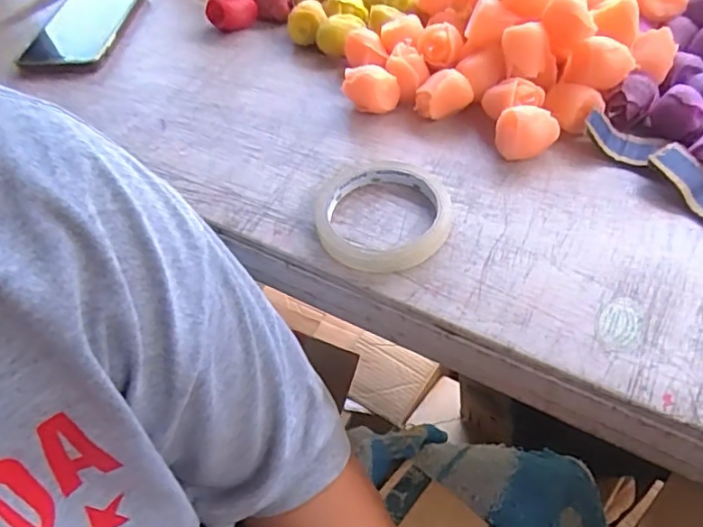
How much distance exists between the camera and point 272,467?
333 millimetres

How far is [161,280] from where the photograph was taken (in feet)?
0.776

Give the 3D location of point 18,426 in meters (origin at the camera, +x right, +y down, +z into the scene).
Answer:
(-0.118, 0.058, 0.213)

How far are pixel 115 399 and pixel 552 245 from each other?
0.273 meters

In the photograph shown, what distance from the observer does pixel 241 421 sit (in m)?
0.308

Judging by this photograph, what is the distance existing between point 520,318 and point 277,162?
0.221 metres

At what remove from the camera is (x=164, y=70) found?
54.4 centimetres

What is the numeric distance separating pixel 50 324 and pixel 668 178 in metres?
0.381

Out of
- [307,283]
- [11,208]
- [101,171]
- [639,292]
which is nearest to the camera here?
[11,208]

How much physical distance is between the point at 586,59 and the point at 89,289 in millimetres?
382

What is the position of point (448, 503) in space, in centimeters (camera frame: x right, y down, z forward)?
(7.4, 18.2, 42.9)

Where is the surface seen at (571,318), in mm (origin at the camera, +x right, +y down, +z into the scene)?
(132, 33, 335)

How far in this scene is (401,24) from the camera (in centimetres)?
49.3

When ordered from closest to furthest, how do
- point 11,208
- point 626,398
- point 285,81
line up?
point 11,208 < point 626,398 < point 285,81

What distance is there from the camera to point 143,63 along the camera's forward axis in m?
0.560

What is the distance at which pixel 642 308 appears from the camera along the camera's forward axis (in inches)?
13.18

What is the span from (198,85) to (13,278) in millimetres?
365

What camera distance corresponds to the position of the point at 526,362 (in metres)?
0.326

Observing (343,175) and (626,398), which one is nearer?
(626,398)

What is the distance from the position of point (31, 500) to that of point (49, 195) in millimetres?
116

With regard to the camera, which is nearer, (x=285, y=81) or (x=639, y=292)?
(x=639, y=292)

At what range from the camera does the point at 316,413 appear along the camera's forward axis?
1.190 ft

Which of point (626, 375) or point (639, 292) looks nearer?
point (626, 375)
